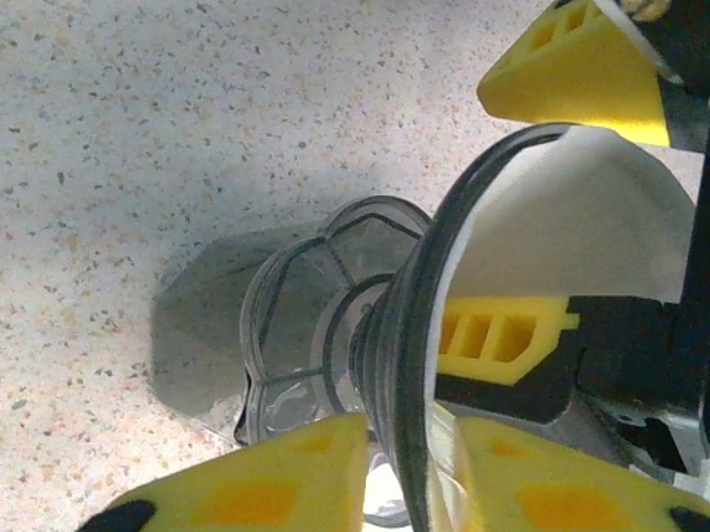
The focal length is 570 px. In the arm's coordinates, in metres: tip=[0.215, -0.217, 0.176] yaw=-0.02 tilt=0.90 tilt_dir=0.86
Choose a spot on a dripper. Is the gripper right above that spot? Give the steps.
Dripper: pixel (409, 325)
Where the gripper would land: (409, 445)
Offset right in the image: about -0.003 m
Offset up in the image: about 0.020 m
Image right, in the arm's axes = (cos(yaw), sin(yaw)) = (cos(-0.02), sin(-0.02)) = (1.000, -0.020)
Image up, in the arm's axes = (-sin(yaw), cos(yaw)) = (0.020, 1.000)
Move = offset right * image right + offset up * image up = -0.003 * (1.000, -0.020) + 0.020 * (0.020, 1.000) = (-0.003, 0.020) m
New position = tip + move = (0.215, -0.217) + (-0.003, 0.020) = (0.212, -0.197) m
Length of the move = sqrt((-0.003)^2 + 0.020^2) = 0.02022 m
Lined up (within 0.02 m)? 0.02022 >= 0.02, so no
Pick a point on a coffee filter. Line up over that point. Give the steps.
Coffee filter: pixel (578, 229)
Where the gripper would land: (409, 445)
Offset right in the image: about 0.058 m
Offset up in the image: about 0.044 m
Image right, in the arm's axes = (cos(yaw), sin(yaw)) = (cos(-0.02), sin(-0.02)) = (1.000, -0.020)
Image up, in the arm's axes = (-sin(yaw), cos(yaw)) = (0.020, 1.000)
Move = offset right * image right + offset up * image up = 0.058 * (1.000, -0.020) + 0.044 * (0.020, 1.000) = (0.059, 0.043) m
New position = tip + move = (0.215, -0.217) + (0.059, 0.043) = (0.274, -0.174) m
Length of the move = sqrt(0.059^2 + 0.043^2) = 0.073 m
Already lined up (within 0.02 m)? 0.073 >= 0.02, so no
